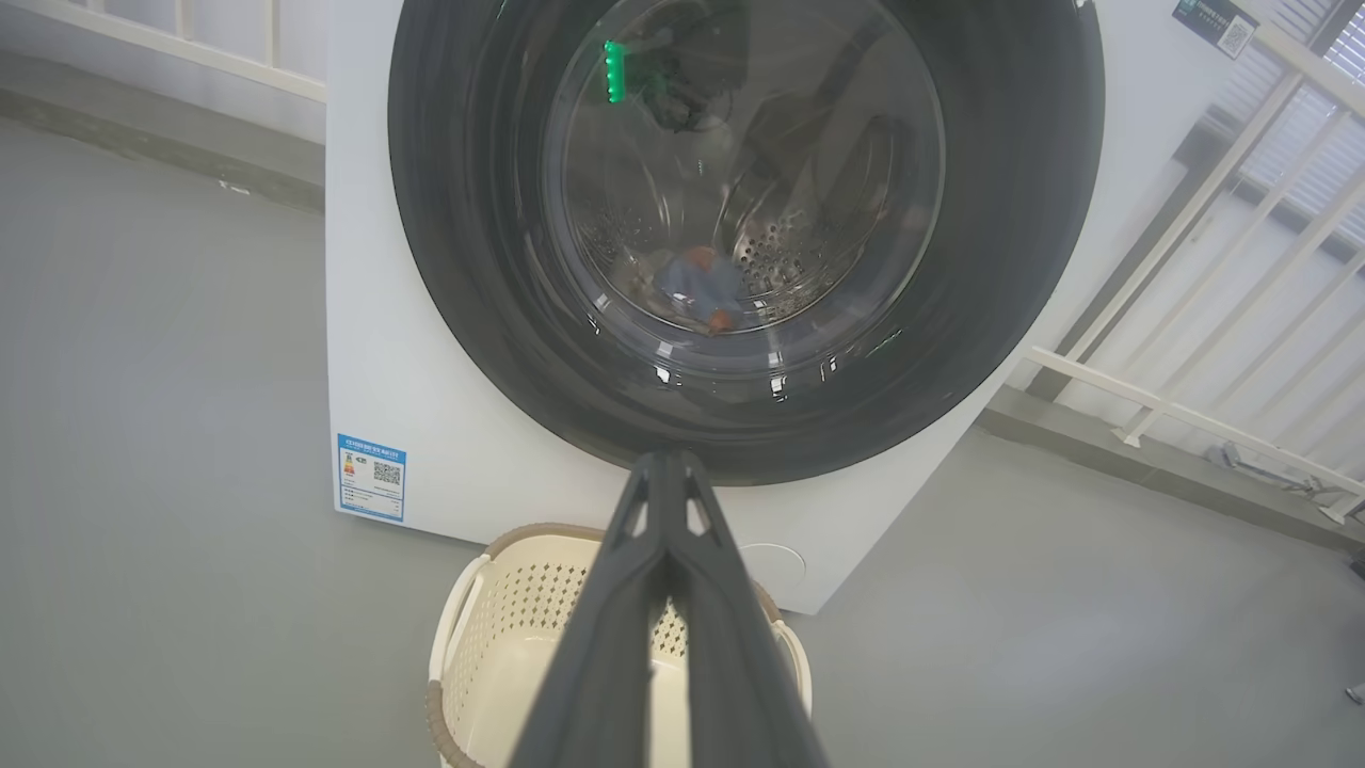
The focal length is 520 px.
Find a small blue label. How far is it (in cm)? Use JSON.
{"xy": [371, 465], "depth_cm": 51.8}
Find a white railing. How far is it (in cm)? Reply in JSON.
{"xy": [177, 44], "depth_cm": 91.9}
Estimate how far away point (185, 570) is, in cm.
46.9
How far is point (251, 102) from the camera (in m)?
1.051
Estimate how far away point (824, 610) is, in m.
0.674
